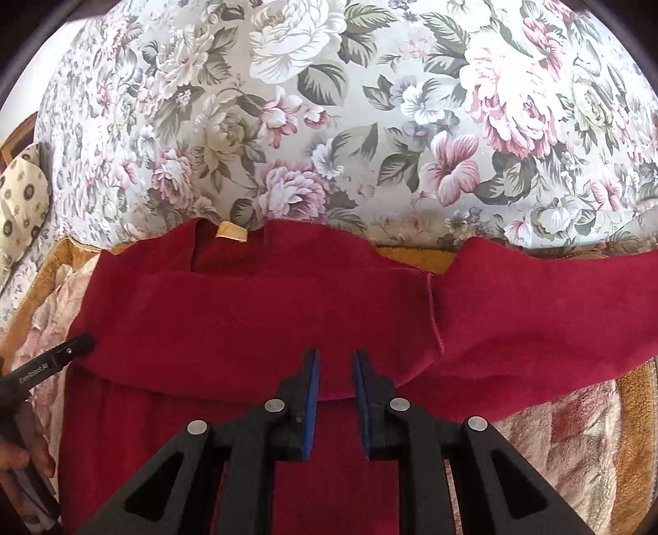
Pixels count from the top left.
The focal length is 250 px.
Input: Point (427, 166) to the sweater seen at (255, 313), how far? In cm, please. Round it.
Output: 19
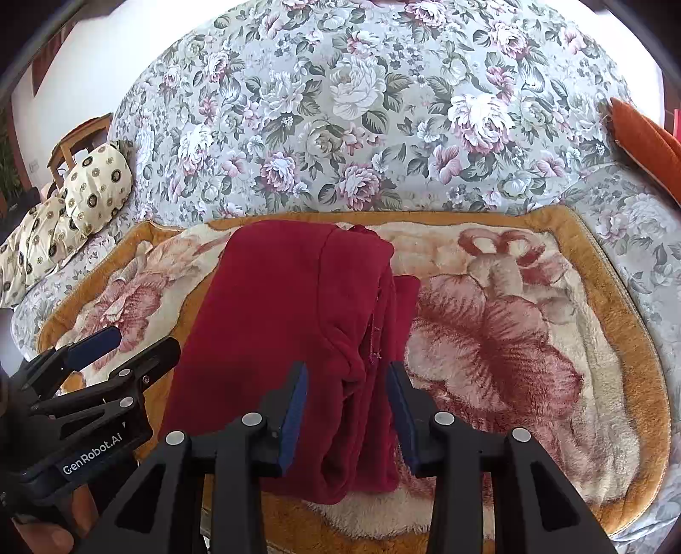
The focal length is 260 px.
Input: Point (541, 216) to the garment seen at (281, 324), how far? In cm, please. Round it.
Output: 43
